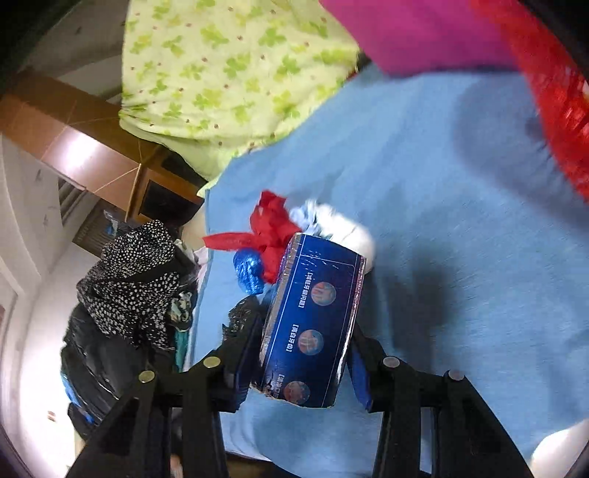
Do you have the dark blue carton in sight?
yes
